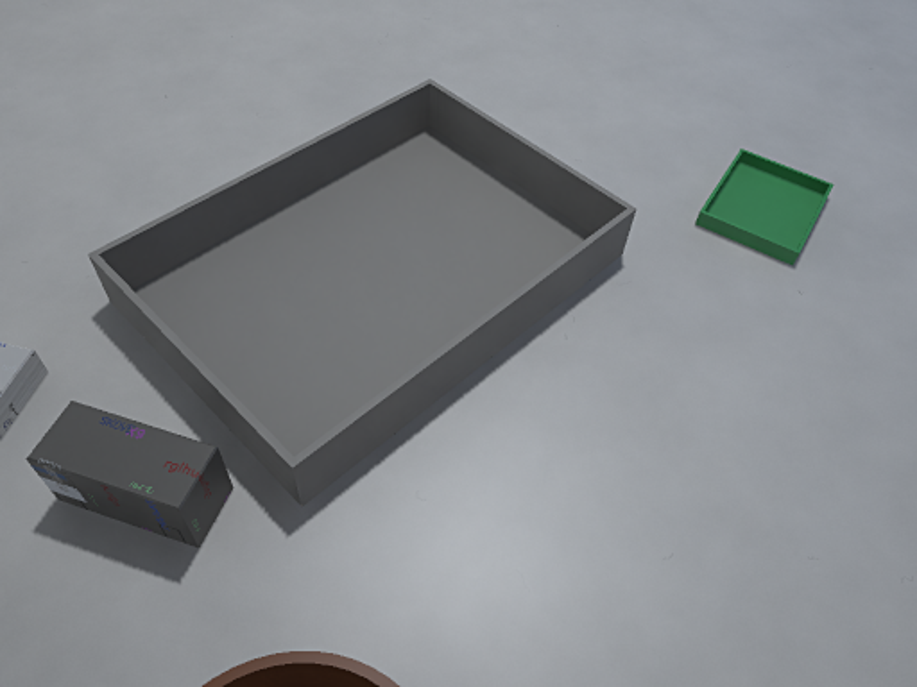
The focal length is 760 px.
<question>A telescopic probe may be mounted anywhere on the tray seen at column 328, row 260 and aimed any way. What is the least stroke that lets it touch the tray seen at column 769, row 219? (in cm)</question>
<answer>5.6</answer>
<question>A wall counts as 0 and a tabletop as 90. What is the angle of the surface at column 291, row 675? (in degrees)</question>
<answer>2</answer>
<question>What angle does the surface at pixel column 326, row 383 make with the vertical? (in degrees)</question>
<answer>90</answer>
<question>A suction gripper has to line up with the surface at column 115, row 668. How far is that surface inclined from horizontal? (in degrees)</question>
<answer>0</answer>
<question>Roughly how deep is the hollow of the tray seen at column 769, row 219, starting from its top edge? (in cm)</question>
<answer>0.8</answer>
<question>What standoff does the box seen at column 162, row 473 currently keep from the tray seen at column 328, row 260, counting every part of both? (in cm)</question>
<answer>1.6</answer>
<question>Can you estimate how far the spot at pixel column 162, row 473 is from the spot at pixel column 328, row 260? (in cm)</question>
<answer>16.3</answer>
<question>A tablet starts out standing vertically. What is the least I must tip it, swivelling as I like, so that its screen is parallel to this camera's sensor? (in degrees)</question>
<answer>52</answer>
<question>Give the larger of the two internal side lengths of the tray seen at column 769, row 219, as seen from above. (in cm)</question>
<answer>7.0</answer>
